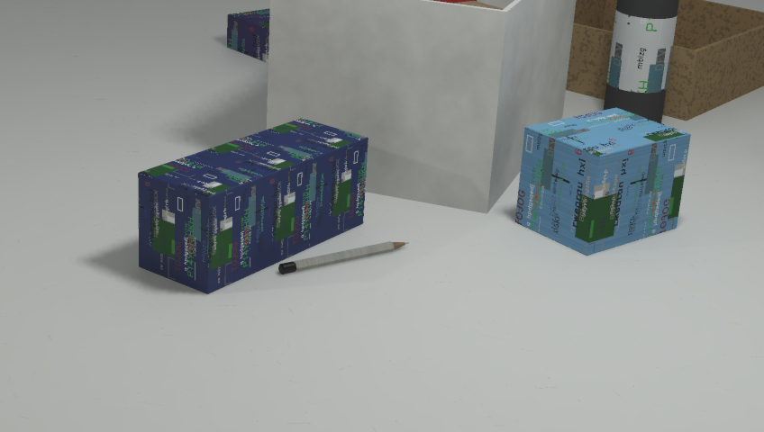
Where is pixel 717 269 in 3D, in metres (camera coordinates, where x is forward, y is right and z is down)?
(1.021, 0.257, 0.041)

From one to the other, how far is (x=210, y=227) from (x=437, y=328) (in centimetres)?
16.9

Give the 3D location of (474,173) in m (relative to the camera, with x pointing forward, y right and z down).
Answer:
(1.092, 0.076, -0.035)

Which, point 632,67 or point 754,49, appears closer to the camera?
point 632,67

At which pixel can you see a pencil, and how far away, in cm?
(339, 256), 98.5 cm

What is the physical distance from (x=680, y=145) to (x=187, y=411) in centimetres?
48.2

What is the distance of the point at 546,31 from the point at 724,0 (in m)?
0.843

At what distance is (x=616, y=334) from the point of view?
906mm

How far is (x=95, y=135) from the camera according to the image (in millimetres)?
1225

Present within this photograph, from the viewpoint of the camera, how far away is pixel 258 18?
1.514 metres

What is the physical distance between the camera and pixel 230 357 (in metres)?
0.842

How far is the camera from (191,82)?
140.1 cm

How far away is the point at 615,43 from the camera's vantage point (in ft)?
4.341

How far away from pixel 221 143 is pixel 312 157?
0.261 meters

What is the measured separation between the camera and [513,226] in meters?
1.078

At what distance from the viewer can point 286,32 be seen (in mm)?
1105

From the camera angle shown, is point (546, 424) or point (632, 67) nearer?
point (546, 424)

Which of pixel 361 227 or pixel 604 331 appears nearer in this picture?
pixel 604 331
